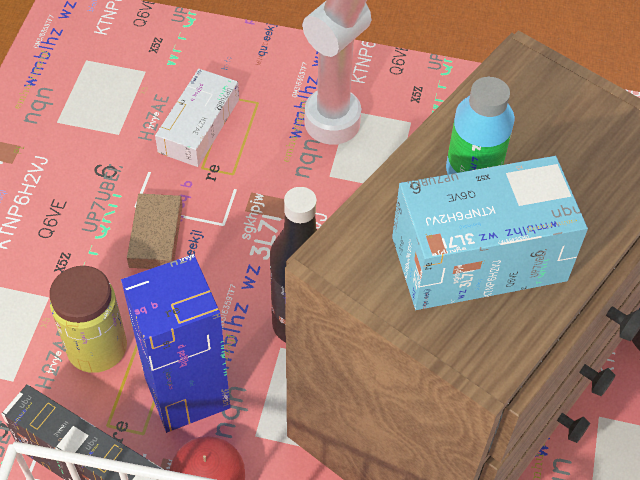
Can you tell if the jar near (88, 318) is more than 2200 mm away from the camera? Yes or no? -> no
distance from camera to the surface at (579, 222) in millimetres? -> 828 mm.
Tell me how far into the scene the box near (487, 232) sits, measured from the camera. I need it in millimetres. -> Maybe 822 mm.
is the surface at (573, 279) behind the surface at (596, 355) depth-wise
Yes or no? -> no
